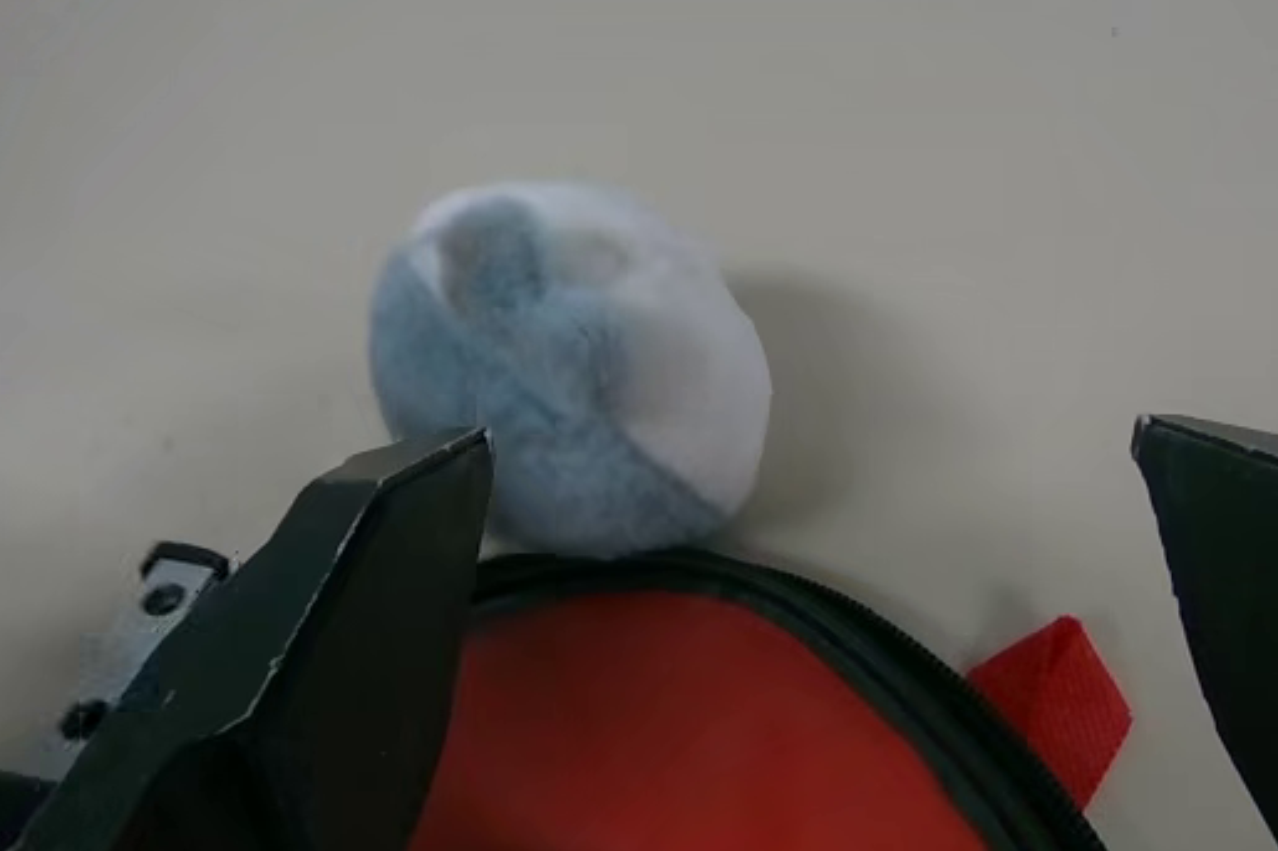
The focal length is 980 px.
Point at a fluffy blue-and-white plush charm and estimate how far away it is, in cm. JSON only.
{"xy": [547, 316], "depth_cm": 15.4}
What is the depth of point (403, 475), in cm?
8.0
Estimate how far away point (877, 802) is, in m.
0.147
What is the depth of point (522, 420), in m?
0.155
